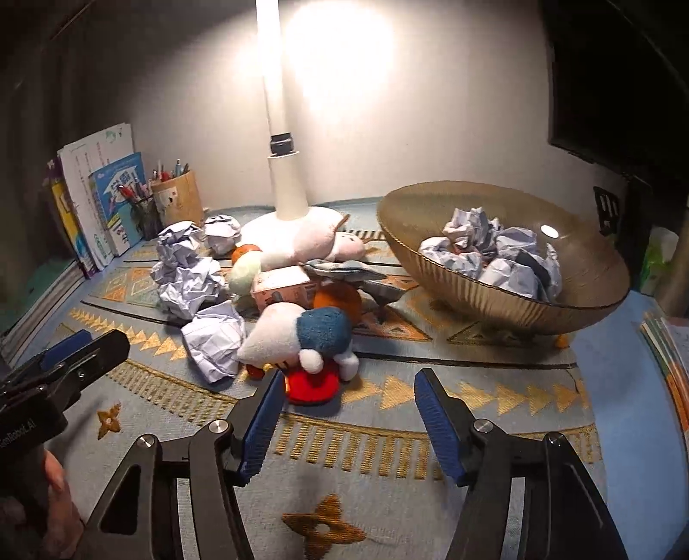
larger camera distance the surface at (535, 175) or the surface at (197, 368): the surface at (535, 175)
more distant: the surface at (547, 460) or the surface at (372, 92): the surface at (372, 92)
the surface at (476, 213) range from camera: 9.8 inches
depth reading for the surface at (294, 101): 12.8 inches
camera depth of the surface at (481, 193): 12.2 inches
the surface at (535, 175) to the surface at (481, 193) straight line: 5.0 inches
